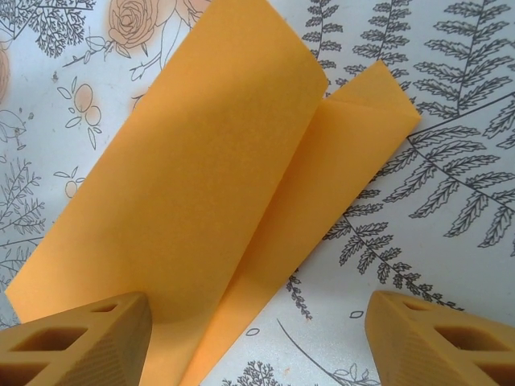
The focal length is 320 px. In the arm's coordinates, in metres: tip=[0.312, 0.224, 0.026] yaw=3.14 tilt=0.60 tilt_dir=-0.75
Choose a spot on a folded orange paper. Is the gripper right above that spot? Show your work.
Folded orange paper: at (202, 185)
Spot straight below the gripper: (273, 296)
Offset right in the image ≈ -0.011 m
Offset up in the image ≈ 0.037 m
Image right, in the arm's axes = (cos(yaw), sin(yaw)) = (cos(3.14), sin(3.14)) = (-1.000, 0.002)
Image up, in the arm's axes = (-sin(yaw), cos(yaw)) = (-0.002, -1.000)
Move = offset right · image right + offset up · image up = -0.011 · (-1.000, 0.002) + 0.037 · (-0.002, -1.000) = (0.011, -0.037) m
Target = tip + move = (0.312, 0.224) + (0.011, -0.037) = (0.323, 0.187) m
Distance to move = √(0.011² + (-0.037)²) = 0.039 m
Lined up (within 0.02 m)? 0.039 ≥ 0.02, so no
